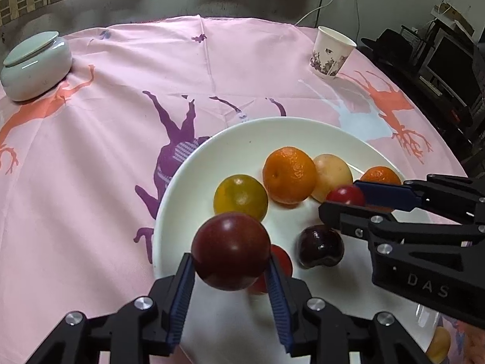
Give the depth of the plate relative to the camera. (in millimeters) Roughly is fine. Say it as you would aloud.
Two hundred six millimetres.
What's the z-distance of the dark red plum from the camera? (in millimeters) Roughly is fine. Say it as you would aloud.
Ninety-six millimetres.
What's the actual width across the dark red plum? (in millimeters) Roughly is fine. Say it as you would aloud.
Thirty-six millimetres.
